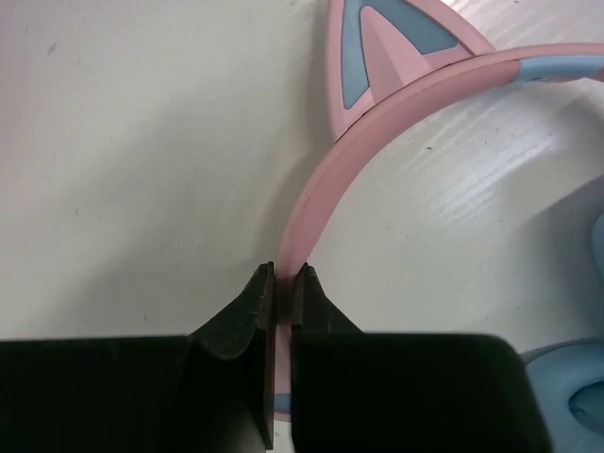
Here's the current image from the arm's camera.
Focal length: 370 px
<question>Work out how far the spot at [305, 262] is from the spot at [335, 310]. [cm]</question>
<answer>5.4 centimetres</answer>
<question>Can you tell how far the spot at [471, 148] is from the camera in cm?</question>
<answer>14.5 centimetres or so.</answer>
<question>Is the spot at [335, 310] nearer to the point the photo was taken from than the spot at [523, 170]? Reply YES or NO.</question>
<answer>YES</answer>
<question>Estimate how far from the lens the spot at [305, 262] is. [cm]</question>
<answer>Its depth is about 14.7 centimetres.</answer>
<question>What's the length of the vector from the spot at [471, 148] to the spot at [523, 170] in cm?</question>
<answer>Close to 2.4 centimetres.</answer>
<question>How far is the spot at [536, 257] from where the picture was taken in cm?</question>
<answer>That's 16.1 centimetres.</answer>
